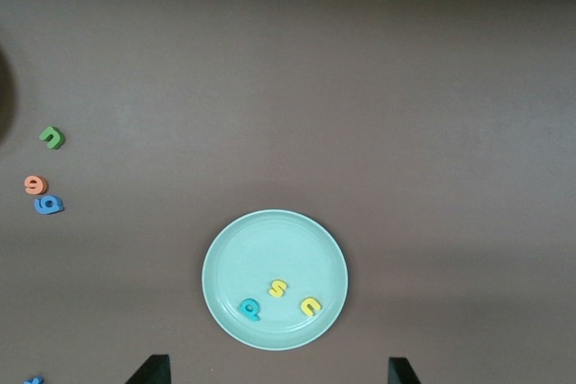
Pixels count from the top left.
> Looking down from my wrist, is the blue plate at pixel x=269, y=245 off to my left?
yes
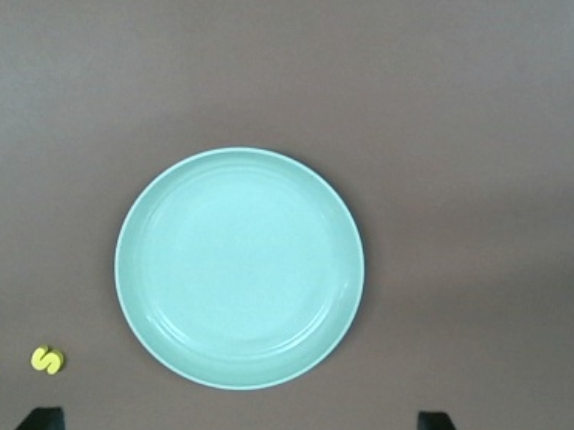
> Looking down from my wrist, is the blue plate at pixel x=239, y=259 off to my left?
yes
